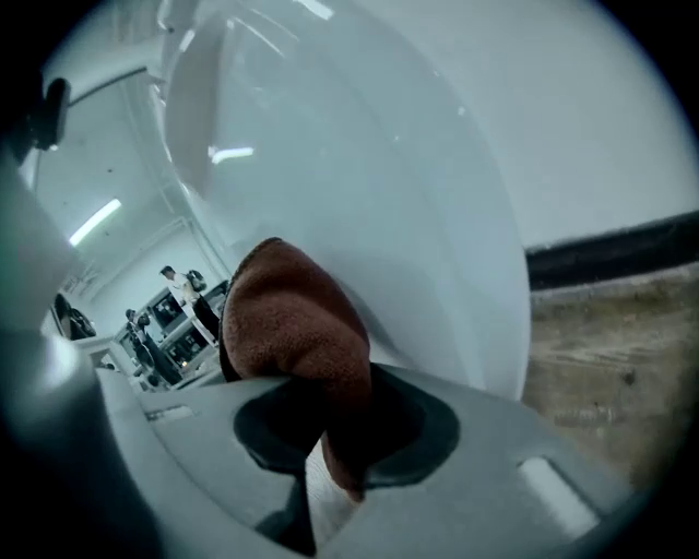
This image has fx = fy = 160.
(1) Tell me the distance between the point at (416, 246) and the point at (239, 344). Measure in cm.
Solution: From the point at (416, 246) to the point at (239, 344) it is 9.8 centimetres.
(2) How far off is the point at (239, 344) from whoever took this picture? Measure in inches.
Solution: Looking through the camera, the point at (239, 344) is about 2.8 inches away.
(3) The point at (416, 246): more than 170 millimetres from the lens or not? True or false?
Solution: false
